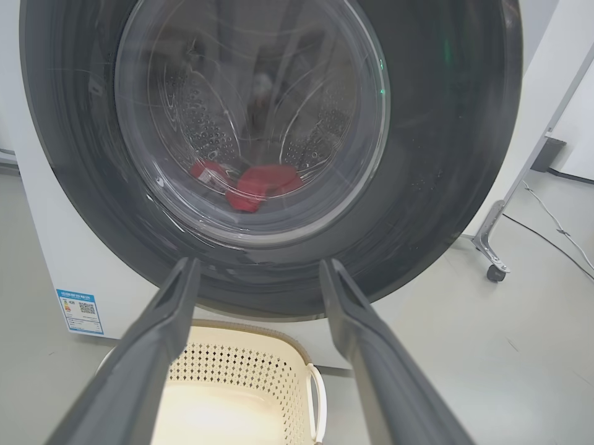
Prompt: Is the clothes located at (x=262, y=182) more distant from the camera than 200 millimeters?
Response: Yep

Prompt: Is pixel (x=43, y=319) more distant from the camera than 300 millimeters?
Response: Yep

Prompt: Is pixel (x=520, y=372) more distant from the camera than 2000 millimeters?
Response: Nope

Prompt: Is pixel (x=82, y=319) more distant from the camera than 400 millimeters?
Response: Yep

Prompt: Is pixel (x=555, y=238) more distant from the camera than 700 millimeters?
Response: Yep

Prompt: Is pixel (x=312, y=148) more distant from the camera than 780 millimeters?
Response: Nope

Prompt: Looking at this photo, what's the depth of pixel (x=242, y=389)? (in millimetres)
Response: About 525 millimeters

